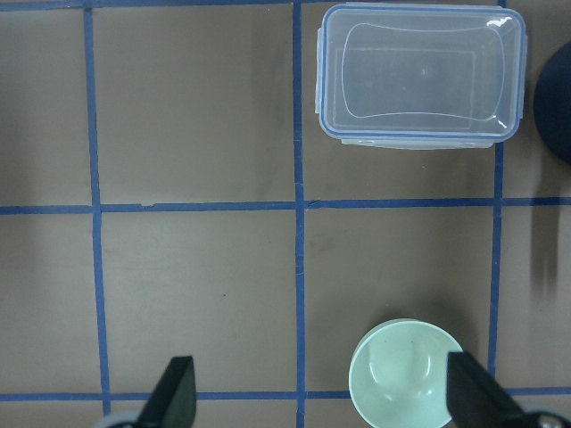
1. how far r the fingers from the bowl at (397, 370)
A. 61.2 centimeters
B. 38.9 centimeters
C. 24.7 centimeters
B
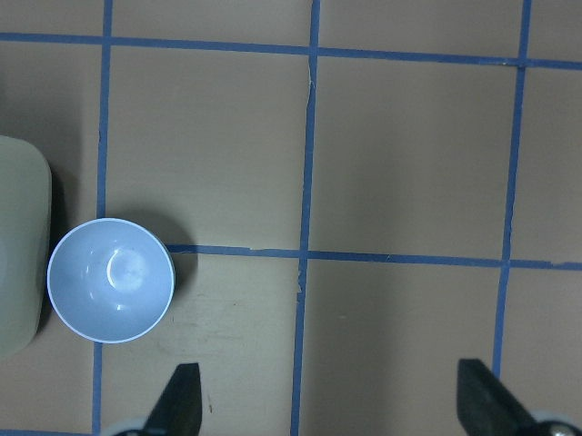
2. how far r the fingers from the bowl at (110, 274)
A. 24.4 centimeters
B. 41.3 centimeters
B
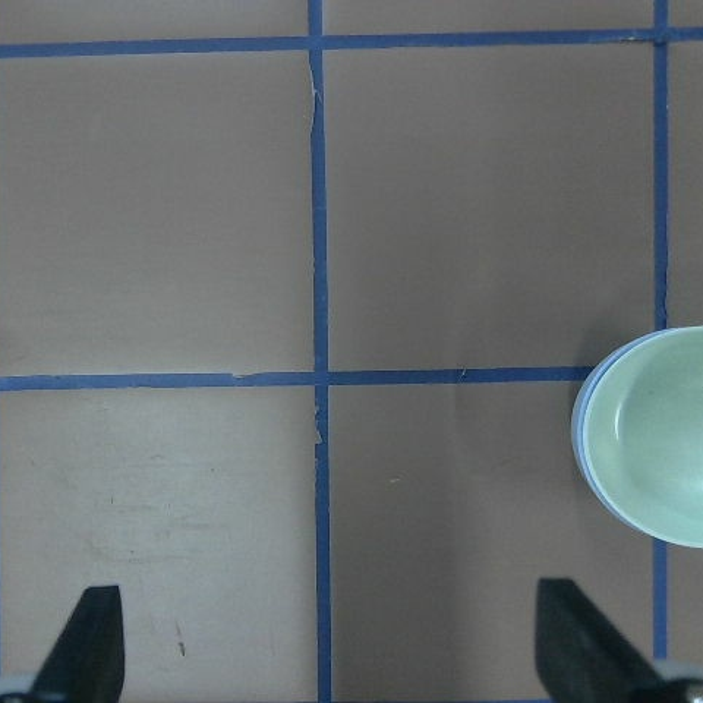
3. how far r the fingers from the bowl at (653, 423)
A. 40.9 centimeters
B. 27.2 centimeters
A
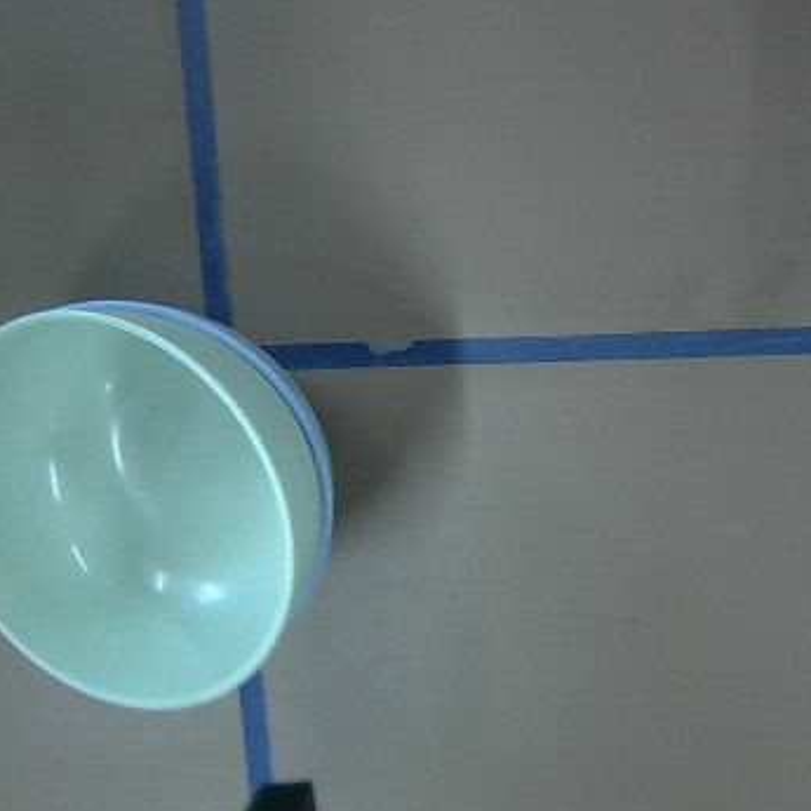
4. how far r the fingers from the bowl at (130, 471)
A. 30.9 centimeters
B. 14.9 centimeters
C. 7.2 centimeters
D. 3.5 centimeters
A
